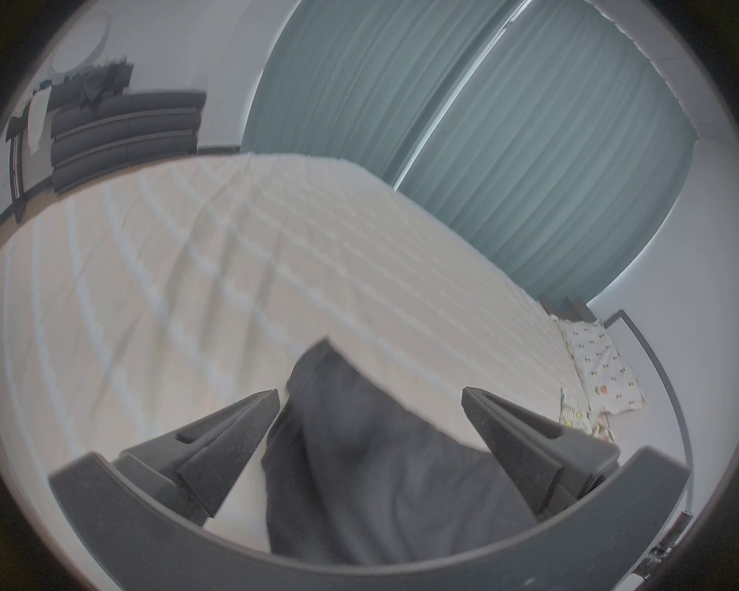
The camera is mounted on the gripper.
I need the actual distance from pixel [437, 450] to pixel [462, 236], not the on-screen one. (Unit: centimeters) 140.1 cm
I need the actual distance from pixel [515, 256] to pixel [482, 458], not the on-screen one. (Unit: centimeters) 146.2 cm
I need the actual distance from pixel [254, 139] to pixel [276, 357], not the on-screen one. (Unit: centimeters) 217.7 cm
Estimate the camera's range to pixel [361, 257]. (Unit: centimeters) 37.8 cm
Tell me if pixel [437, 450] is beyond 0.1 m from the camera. yes
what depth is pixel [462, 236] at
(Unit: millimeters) 1305 mm
